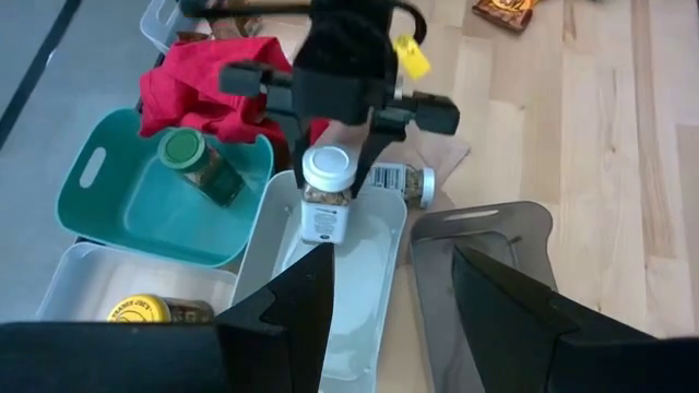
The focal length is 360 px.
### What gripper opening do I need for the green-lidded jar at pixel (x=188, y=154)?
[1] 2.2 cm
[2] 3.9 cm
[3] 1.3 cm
[2]

